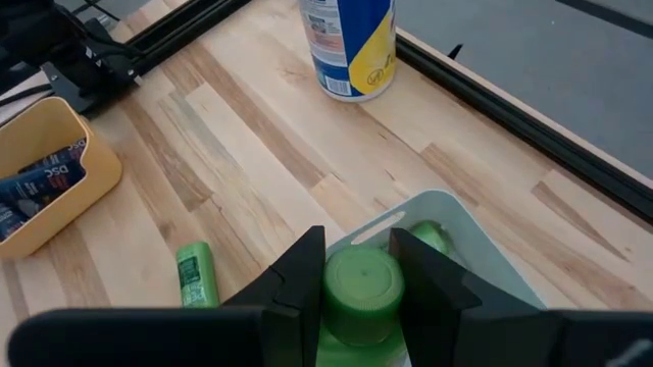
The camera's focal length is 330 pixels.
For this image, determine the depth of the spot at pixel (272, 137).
18.0 inches

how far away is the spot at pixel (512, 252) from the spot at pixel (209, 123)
16.8 inches

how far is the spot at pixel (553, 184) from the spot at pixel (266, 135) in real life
13.9 inches

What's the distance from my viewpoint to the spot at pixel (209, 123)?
19.3 inches

